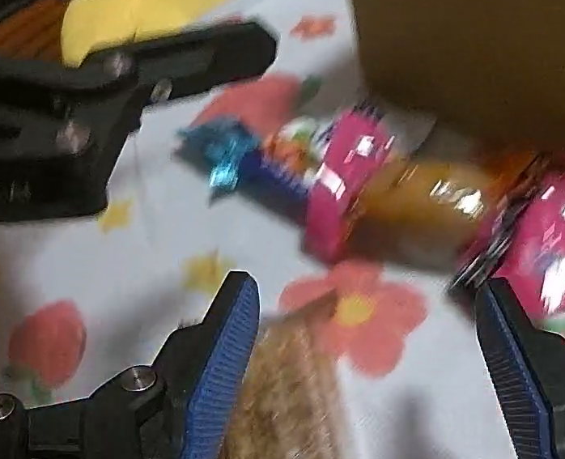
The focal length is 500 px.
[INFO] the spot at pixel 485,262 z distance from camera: 169 mm
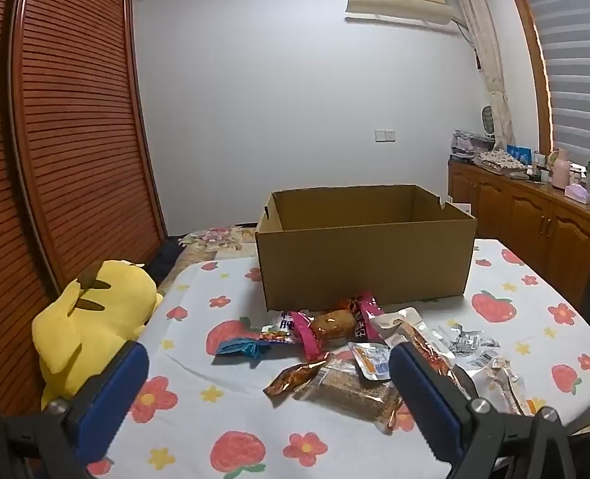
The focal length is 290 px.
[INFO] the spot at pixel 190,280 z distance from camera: 503 mm
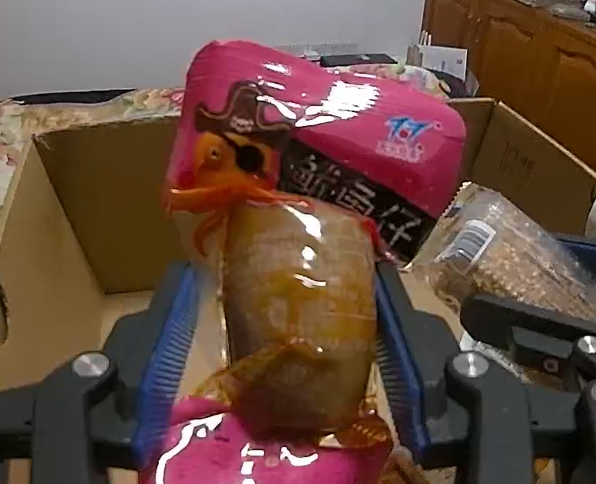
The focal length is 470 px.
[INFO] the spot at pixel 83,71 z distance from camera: 1685 mm
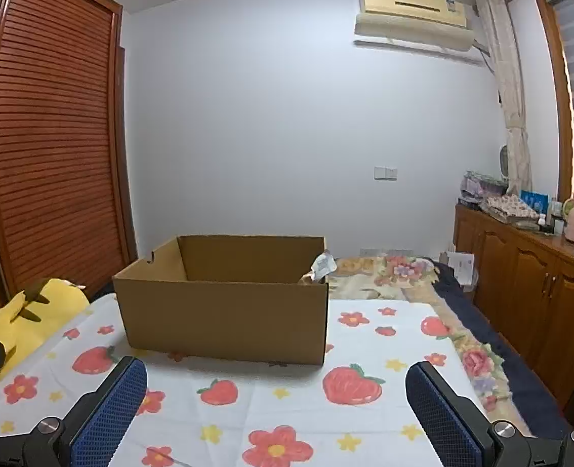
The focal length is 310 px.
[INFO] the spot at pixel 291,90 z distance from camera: 2049 mm
